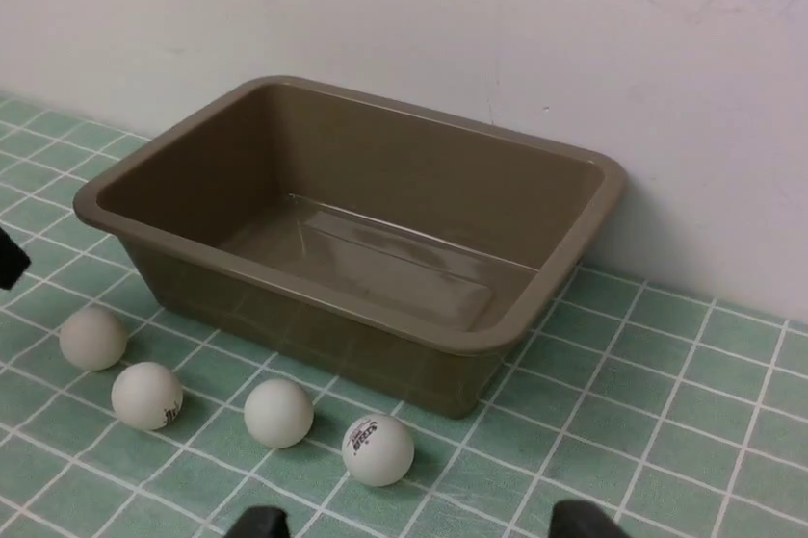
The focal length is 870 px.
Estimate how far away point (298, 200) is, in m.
0.721
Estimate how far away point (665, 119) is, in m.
0.565
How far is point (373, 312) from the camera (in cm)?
47.7
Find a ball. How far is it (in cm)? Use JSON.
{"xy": [377, 444], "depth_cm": 47.7}
